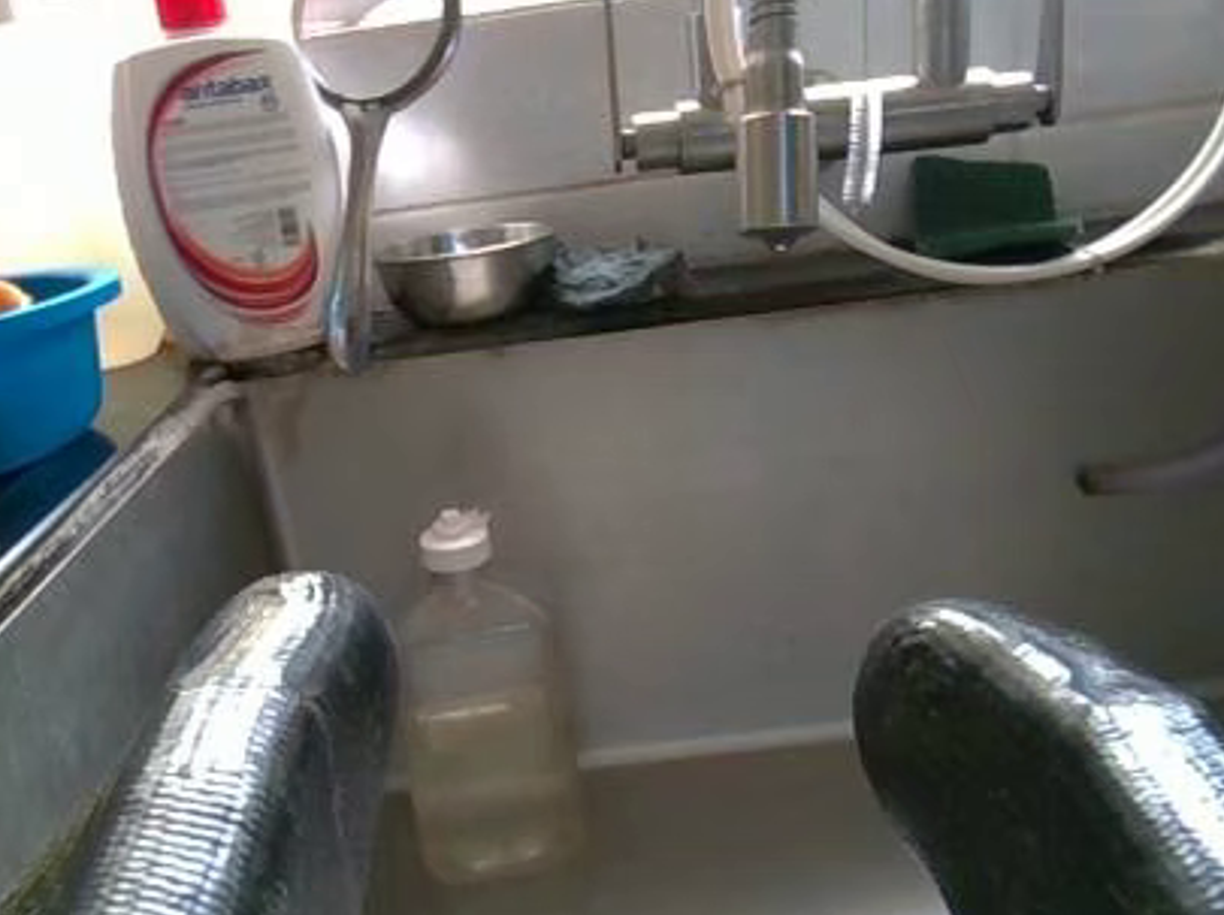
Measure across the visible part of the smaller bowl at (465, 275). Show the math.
Real size ~ 7.4 cm
Edges: (388, 291), (551, 258)
Apparent size = sqrt((551 - 388)**2 + (291 - 258)**2) = 166 px
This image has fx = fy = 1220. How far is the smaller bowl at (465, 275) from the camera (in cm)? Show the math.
Depth = focal length * real size / apparent size = 1220 * 7.4 / 166 = 54.4 cm
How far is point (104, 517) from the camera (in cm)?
39.0
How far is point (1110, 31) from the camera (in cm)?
53.7
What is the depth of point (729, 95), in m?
0.505
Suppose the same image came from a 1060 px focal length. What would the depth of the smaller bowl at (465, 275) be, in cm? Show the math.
Depth = focal length * real size / apparent size = 1060 * 7.4 / 166 = 47.3 cm
